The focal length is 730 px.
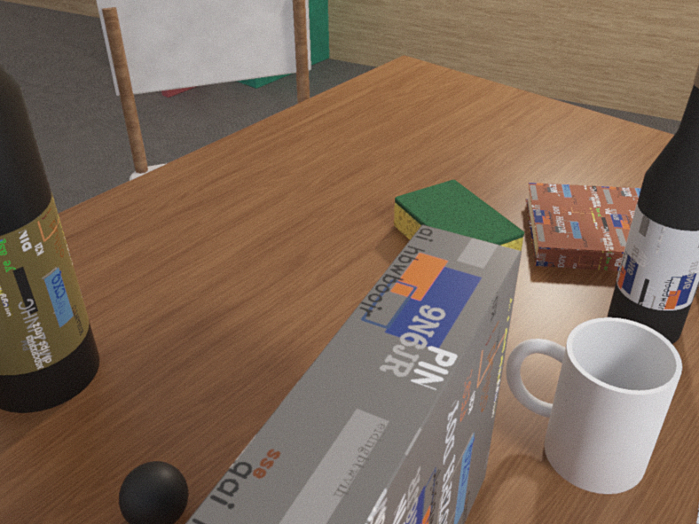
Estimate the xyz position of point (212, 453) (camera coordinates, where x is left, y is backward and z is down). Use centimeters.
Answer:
(9.7, -51.2, 13.5)

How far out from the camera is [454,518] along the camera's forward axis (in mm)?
422

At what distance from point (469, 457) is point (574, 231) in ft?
1.14

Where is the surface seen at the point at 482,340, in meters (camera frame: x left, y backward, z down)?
(-0.064, -0.349, 0.037)

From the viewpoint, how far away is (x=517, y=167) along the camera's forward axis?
2.753 ft

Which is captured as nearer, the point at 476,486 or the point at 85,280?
the point at 476,486

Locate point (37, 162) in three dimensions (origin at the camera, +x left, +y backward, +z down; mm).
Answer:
(203, -471, -65)

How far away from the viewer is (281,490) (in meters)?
0.26

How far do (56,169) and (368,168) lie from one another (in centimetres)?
203.8

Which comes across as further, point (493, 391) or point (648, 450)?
point (648, 450)

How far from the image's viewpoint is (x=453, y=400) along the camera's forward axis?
0.33 meters

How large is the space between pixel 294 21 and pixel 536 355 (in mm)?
1141

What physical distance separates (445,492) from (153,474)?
18.6 centimetres

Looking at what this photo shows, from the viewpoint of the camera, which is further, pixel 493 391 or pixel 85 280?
pixel 85 280

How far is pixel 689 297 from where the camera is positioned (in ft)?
1.87

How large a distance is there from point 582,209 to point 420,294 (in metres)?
0.43

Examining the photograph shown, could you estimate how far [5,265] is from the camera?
470 mm

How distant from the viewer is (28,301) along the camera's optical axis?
492mm

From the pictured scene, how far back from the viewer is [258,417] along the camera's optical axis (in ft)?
1.77

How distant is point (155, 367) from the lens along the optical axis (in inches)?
22.89

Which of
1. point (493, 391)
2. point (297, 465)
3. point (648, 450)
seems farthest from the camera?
point (648, 450)

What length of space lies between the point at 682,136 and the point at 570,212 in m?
0.22

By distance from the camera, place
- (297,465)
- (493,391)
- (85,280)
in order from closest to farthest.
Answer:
(297,465), (493,391), (85,280)
